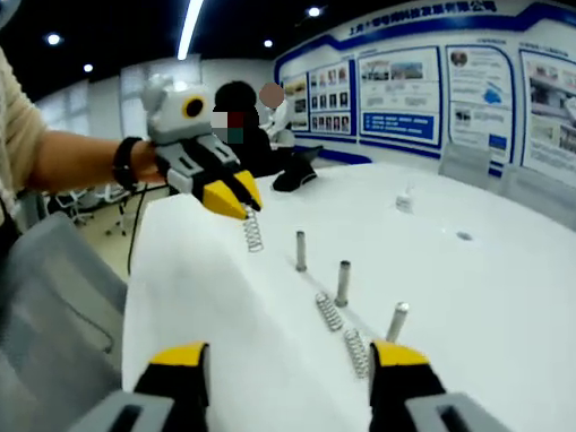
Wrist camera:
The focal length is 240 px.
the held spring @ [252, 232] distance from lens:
9.1 in.
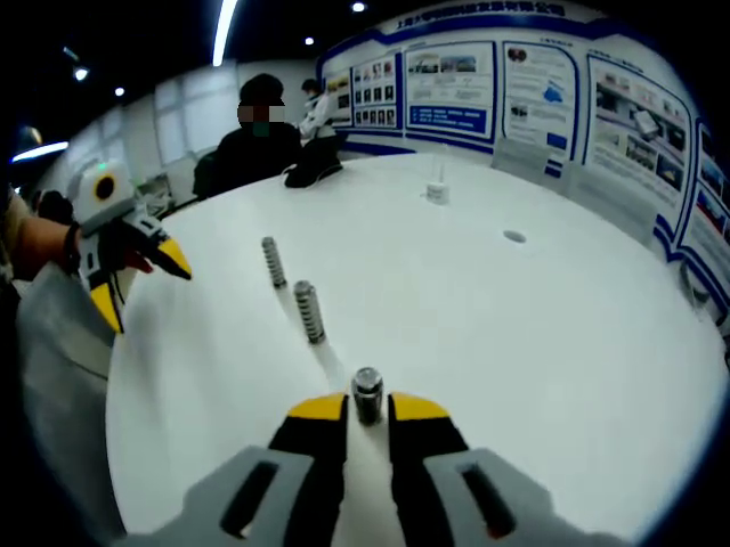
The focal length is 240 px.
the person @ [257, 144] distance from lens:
33.5 in.
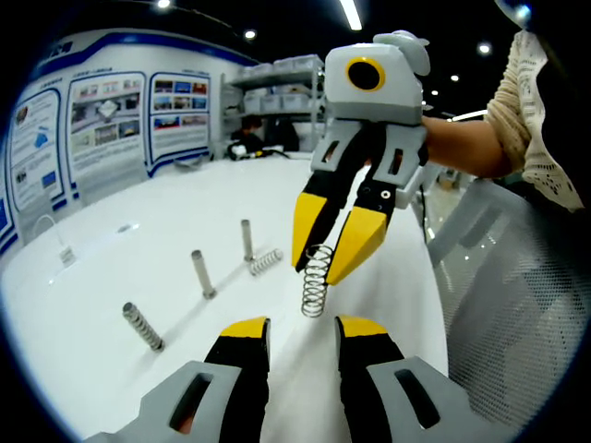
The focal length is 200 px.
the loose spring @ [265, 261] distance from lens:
9.8 in.
